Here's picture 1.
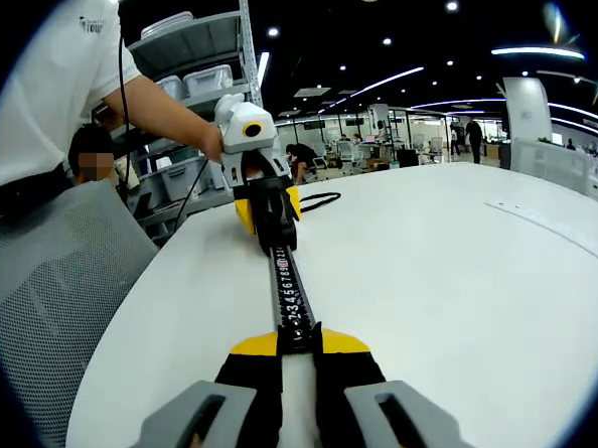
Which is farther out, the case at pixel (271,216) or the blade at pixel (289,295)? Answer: In this photo, of the case at pixel (271,216) and the blade at pixel (289,295), the more distant one is the case.
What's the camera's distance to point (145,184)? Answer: Point (145,184) lies at roughly 109.4cm from the camera.
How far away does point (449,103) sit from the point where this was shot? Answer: The distance between the lens and point (449,103) is 445.8cm.
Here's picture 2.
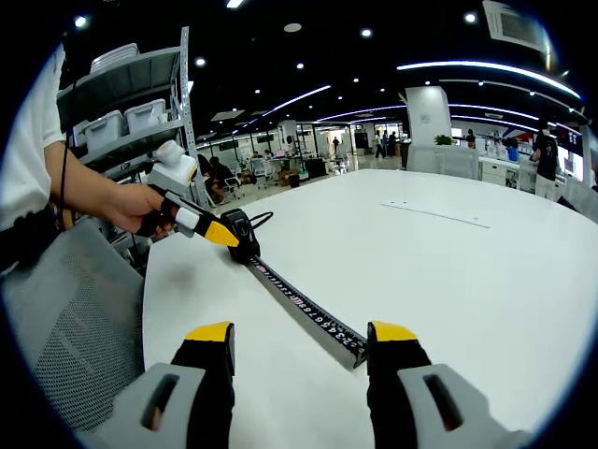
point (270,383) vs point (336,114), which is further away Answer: Given point (270,383) and point (336,114), the farther one from the lens is point (336,114).
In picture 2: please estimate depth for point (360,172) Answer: Along the camera's viewing axis, point (360,172) is 101.4cm out.
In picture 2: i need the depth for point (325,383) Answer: Point (325,383) is at a depth of 12.4cm.
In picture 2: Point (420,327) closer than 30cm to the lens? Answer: Yes.
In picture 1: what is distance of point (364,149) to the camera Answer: The distance from the camera to point (364,149) comes out to 467.0cm.
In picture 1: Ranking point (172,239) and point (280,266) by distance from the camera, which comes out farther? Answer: Of point (172,239) and point (280,266), the more distant from the viewpoint is point (172,239).
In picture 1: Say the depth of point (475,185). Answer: Measured from the camera, point (475,185) is 38.1cm away.
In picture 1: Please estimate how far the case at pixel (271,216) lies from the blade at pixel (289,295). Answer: The distance from the case at pixel (271,216) to the blade at pixel (289,295) is 10.0cm.
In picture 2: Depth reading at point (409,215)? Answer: By my estimate, point (409,215) is 40.3cm from the camera.
